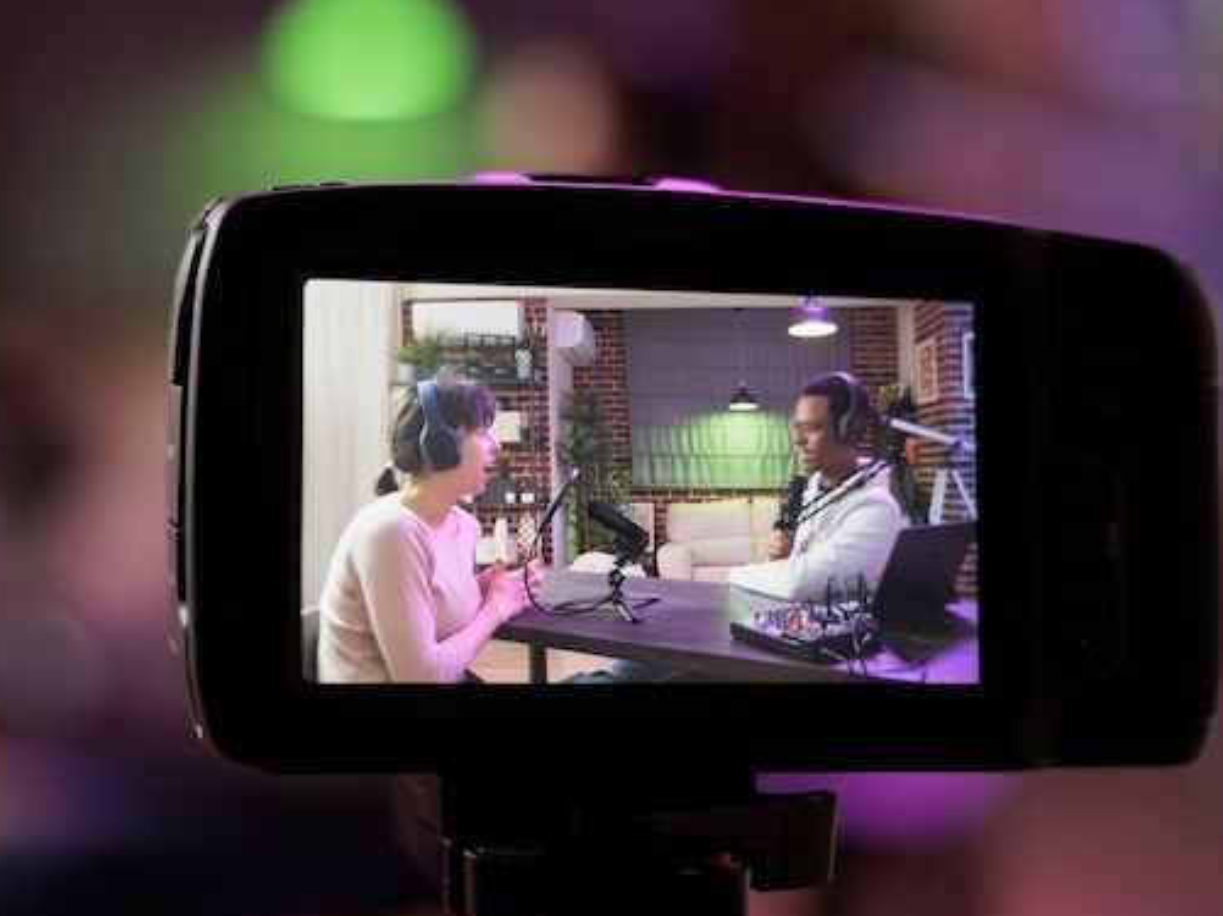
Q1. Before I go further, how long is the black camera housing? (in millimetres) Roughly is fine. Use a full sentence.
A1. Based on the photo, the length of the black camera housing is estimated at 172 millimeters.

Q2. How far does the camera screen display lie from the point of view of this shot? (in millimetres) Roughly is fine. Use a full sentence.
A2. The camera sees the camera screen display at a depth of 292 millimeters.

